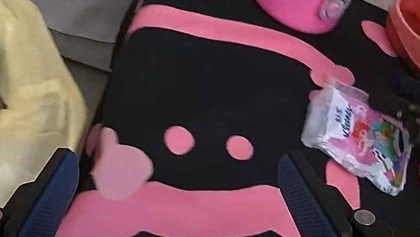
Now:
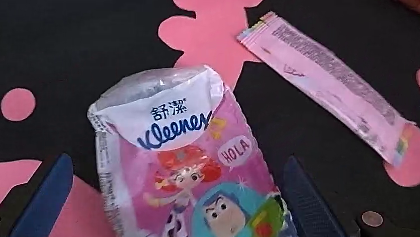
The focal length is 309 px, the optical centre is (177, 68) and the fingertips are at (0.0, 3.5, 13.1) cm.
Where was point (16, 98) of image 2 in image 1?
[237, 143]
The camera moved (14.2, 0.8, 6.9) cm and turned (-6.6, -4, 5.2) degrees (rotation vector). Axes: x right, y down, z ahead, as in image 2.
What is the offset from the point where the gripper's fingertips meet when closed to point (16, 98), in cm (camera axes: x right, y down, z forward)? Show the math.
In image 1: (237, 143)
Lens distortion: too large to triangulate
Depth ≈ 14.1 cm
Right of the camera ≈ -8.1 cm
Down from the camera ≈ 1.5 cm
Offset = (right, down, depth) − fingertips = (-8.1, 1.5, 14.1) − (0.0, 3.5, 13.1) = (-8.1, -2.0, 1.0) cm
Would closing now pinch that exact spot? no
